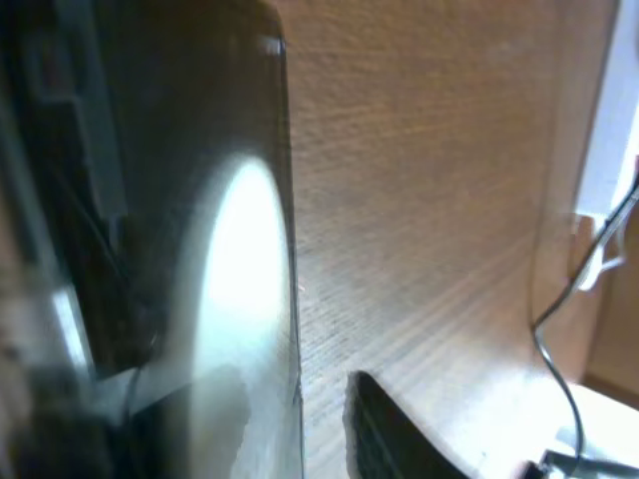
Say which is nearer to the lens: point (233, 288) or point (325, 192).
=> point (233, 288)
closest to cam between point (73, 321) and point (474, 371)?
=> point (73, 321)
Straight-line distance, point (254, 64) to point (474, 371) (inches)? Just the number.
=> 8.4
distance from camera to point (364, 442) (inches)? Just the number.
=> 2.9
